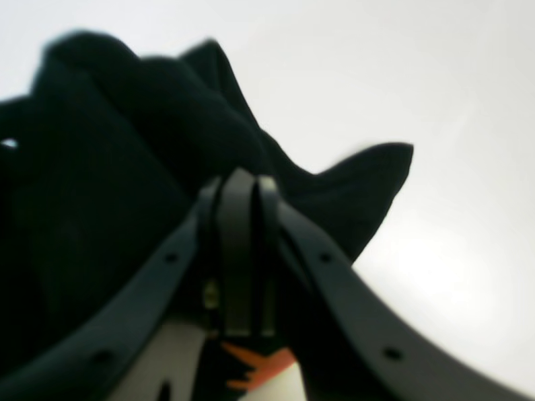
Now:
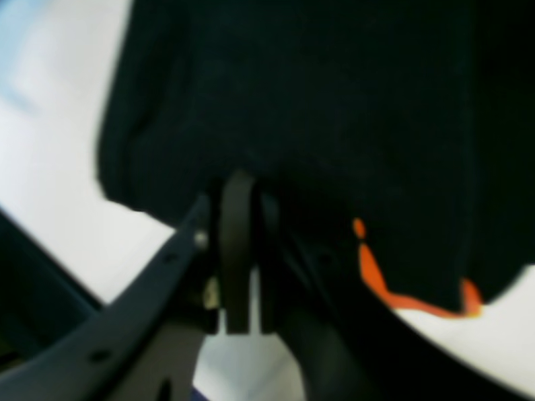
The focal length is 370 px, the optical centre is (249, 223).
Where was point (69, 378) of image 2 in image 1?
on the gripper
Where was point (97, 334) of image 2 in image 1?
on the gripper
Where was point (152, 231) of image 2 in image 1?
hidden
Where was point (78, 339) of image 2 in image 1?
on the gripper
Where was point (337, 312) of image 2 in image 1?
on the gripper
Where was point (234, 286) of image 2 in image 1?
on the gripper
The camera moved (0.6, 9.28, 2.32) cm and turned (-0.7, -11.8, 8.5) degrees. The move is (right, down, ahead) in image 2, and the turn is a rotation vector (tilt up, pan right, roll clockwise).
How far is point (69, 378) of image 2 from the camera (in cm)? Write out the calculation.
Same point in image 1: it moves with the camera, so can't triangulate
Depth ≈ 5.2 cm
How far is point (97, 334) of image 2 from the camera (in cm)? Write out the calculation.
Same point in image 1: it moves with the camera, so can't triangulate
Depth ≈ 6.1 cm
